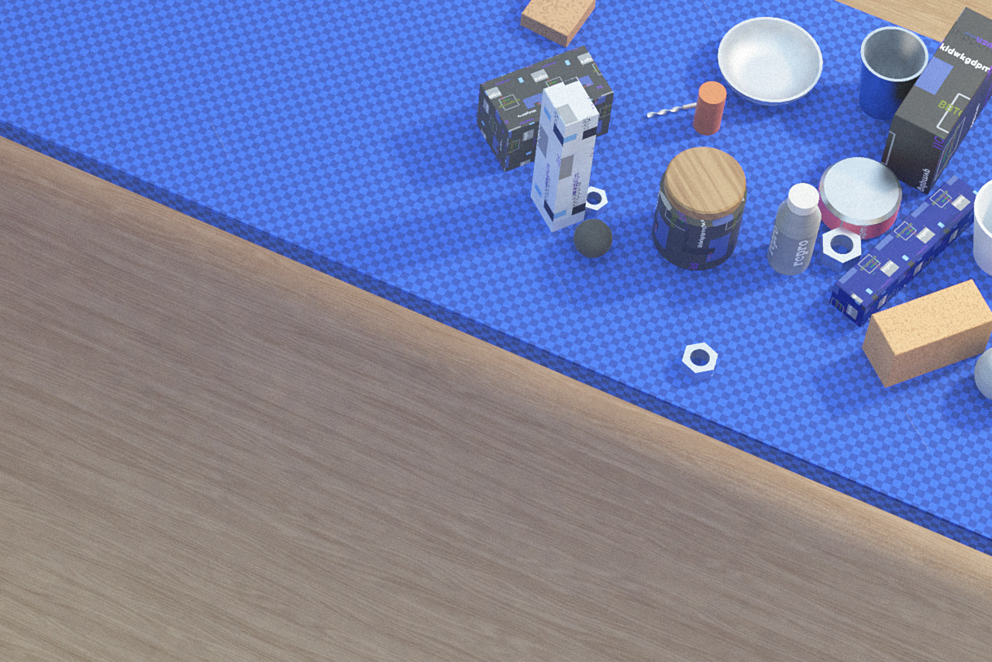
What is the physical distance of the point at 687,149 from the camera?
126.32 inches

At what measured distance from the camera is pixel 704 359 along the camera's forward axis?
320.2 centimetres

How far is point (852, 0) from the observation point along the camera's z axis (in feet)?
13.85

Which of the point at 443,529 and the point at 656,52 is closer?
the point at 656,52

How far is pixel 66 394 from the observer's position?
384.0cm

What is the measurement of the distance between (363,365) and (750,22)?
2.465 feet

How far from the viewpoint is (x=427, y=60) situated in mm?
3377

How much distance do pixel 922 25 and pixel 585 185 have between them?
111.7cm

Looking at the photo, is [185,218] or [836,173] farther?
[185,218]

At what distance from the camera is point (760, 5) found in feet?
11.29

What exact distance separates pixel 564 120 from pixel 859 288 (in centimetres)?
35.3

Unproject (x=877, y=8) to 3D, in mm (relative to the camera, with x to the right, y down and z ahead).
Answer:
(502, -424, 4216)

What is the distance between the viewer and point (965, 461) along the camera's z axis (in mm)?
3159

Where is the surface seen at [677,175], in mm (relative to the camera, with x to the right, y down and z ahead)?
(181, -155, 3189)

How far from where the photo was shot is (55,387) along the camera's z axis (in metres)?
3.85

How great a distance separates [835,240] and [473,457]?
70.9 centimetres

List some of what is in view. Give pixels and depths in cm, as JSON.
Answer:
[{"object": "ball", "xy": [593, 238], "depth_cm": 322.8}]
